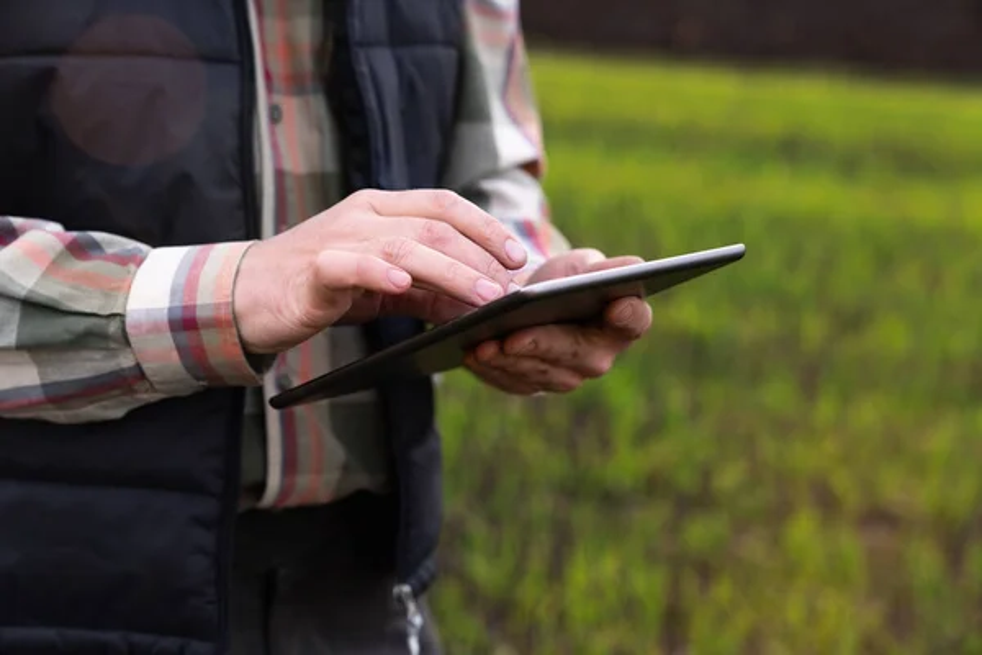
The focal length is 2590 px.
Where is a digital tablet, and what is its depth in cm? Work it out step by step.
Position in the image: (509, 320)
Edges: (270, 402), (742, 244)
Span in pixels = sqrt((742 - 270)^2 + (402 - 244)^2) = 498 px
Actual span ≈ 24.5 cm
Distance from the camera = focal length * actual span / span in pixels = 2590 * 24.5 / 498 = 127.4 cm
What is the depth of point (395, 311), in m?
1.39
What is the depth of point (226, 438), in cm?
133.5
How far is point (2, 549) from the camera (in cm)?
133.1
